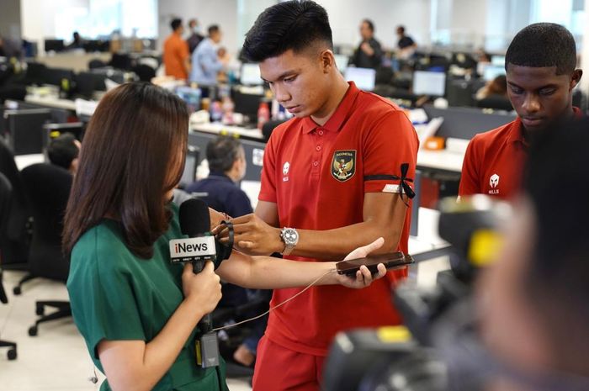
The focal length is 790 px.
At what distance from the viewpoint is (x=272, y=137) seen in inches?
82.1

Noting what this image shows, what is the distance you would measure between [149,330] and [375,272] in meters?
0.52

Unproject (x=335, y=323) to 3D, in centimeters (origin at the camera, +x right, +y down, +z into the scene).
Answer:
(10, 30, 187)

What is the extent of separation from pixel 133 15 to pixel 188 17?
193 centimetres

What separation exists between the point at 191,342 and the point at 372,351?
113 centimetres

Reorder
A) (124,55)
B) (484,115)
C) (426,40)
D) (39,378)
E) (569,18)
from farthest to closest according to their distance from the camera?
(426,40)
(569,18)
(124,55)
(484,115)
(39,378)

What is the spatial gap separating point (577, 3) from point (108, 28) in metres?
12.0

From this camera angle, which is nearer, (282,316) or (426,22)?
(282,316)

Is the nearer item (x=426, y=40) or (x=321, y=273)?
(x=321, y=273)

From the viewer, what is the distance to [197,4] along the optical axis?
66.4 ft

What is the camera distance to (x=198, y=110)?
8102mm

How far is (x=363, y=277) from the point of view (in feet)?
5.63

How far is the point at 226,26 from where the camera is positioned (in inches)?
809

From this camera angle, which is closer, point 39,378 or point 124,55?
point 39,378

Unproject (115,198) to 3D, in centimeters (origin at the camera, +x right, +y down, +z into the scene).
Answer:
(-33, 0, 146)

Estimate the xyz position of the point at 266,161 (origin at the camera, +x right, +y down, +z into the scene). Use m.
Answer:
(-0.07, -0.09, 2.08)

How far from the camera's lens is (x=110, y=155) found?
1.44 m

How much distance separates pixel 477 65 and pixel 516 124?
44.0 feet

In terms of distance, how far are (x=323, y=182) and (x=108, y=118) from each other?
600 mm

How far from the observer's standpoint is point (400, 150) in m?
1.83

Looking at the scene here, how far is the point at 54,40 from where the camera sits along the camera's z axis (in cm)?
1669

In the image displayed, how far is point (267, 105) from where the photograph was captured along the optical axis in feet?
25.5

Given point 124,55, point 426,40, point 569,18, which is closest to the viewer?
point 124,55
